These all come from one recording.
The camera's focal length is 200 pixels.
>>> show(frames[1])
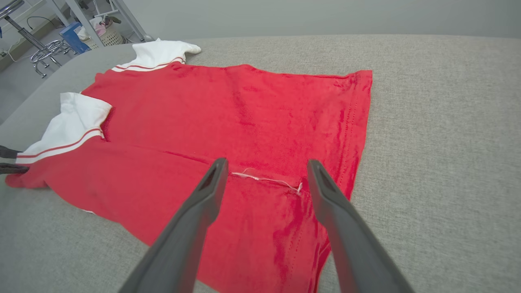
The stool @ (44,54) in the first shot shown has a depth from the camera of seventy-one inches.
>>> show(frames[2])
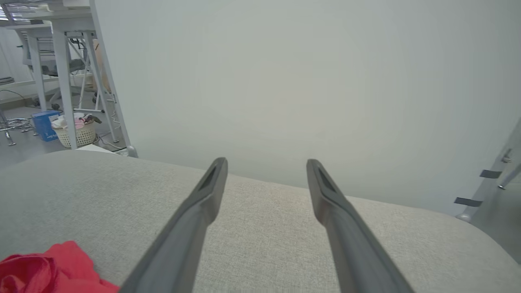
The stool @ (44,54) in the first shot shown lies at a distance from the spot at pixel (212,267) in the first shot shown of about one hundred eleven inches.
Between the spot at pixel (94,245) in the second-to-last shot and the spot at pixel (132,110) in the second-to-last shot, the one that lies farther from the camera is the spot at pixel (132,110) in the second-to-last shot.
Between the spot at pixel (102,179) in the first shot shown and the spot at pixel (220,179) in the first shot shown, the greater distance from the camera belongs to the spot at pixel (102,179) in the first shot shown.
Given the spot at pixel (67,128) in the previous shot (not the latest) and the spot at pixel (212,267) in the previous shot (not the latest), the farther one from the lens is the spot at pixel (67,128) in the previous shot (not the latest).
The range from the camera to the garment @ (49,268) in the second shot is eight inches.
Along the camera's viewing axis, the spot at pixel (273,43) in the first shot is twelve inches out.
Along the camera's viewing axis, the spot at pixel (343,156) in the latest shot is twenty-two inches out.
